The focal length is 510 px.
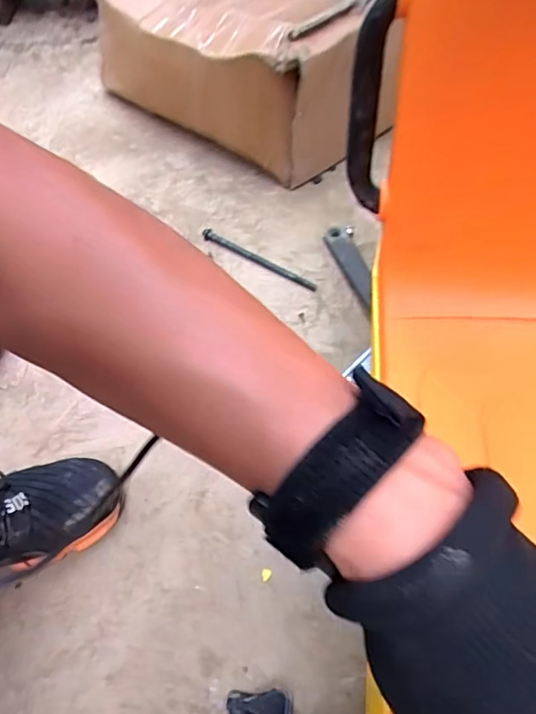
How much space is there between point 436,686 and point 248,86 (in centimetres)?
75.3

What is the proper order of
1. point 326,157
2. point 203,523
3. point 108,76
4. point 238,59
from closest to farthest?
point 203,523 → point 238,59 → point 326,157 → point 108,76

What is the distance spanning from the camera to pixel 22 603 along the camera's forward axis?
473mm

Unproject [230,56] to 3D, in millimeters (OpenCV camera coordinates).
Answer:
(-50, -377, 673)

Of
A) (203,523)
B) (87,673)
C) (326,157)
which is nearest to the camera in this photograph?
(87,673)

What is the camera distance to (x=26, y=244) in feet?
0.544

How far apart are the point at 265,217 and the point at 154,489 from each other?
457 millimetres

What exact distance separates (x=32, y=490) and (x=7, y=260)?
0.389m

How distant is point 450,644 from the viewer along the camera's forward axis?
131 millimetres

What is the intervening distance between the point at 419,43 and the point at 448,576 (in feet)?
0.954

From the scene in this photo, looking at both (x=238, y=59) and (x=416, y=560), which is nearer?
(x=416, y=560)

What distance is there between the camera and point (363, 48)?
0.318m

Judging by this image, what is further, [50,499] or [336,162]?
[336,162]

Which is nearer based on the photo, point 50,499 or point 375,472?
point 375,472

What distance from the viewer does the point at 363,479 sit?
0.467 feet

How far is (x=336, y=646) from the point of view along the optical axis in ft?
1.571

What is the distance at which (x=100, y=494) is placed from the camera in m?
0.498

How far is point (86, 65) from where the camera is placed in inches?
38.67

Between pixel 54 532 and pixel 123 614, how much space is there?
108 millimetres

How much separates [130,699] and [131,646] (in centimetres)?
4.5

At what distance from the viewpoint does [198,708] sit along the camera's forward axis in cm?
44.1

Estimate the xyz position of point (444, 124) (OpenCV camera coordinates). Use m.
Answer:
(0.121, -0.159, 0.375)

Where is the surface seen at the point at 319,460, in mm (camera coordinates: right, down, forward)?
(15, 30, 145)
